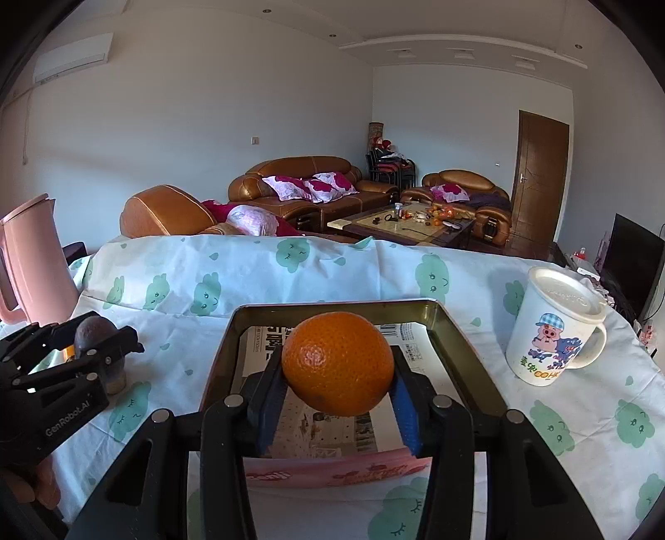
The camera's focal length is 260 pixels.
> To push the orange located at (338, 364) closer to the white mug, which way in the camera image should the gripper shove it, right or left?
right
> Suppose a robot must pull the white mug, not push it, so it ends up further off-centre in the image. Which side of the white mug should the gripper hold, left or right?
right
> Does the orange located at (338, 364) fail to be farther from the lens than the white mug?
yes
